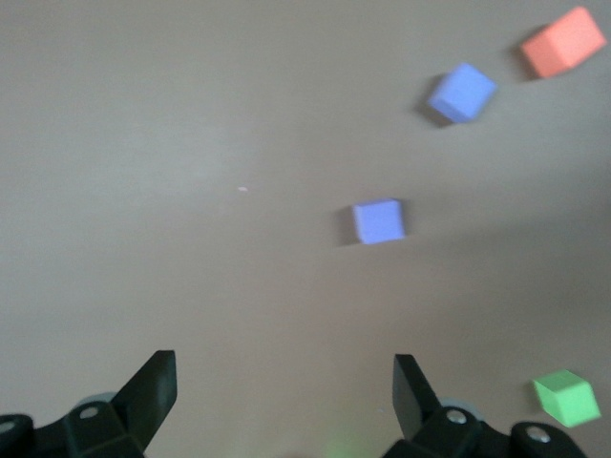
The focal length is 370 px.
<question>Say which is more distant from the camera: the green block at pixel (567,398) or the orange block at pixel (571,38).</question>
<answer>the green block</answer>
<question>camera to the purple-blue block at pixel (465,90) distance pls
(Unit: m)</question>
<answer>0.542 metres</answer>
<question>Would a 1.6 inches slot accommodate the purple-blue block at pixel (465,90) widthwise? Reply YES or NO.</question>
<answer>NO</answer>
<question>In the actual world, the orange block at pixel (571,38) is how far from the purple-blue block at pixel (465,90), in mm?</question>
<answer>166 millimetres</answer>
